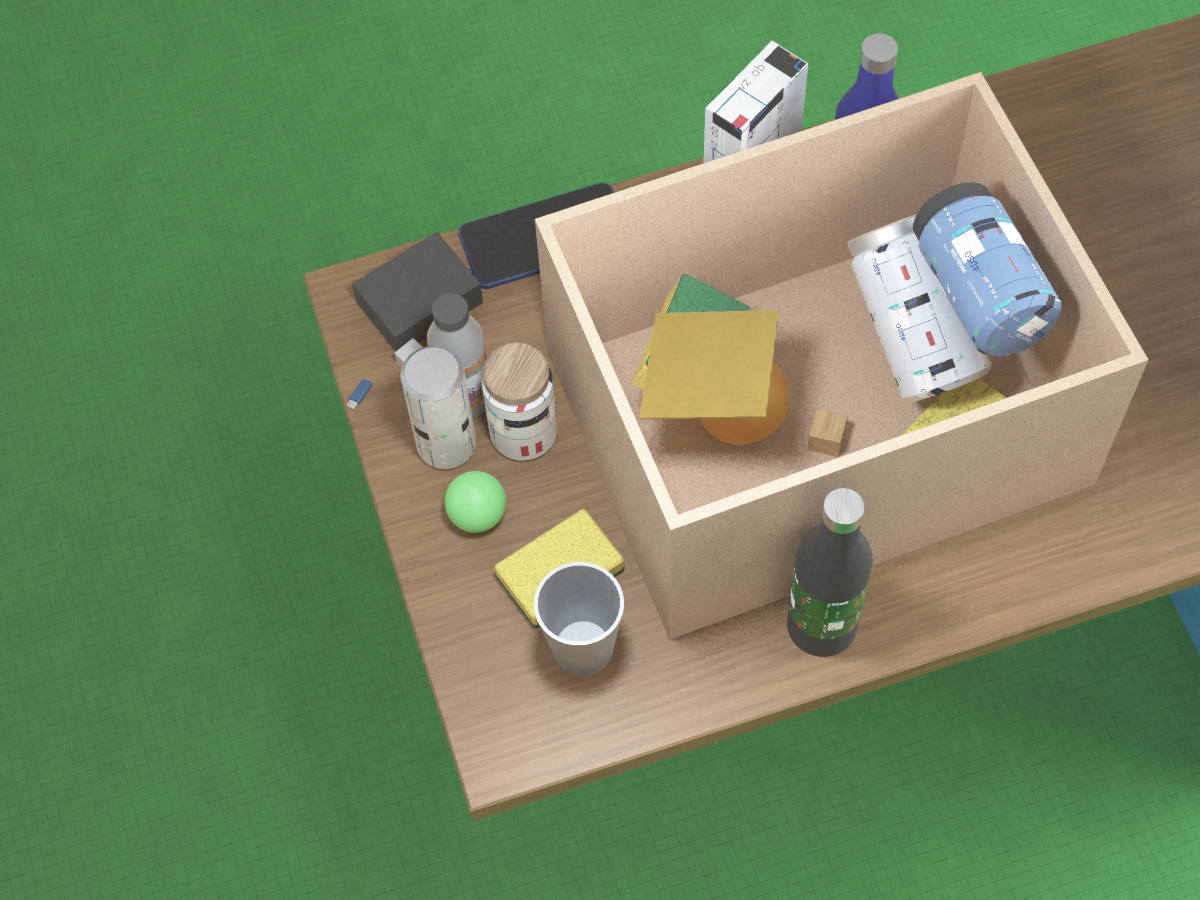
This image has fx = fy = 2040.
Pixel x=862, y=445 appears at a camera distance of six feet.
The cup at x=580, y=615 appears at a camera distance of six feet.
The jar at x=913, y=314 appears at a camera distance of six feet.
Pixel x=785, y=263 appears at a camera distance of six feet.
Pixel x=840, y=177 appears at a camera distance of six feet.
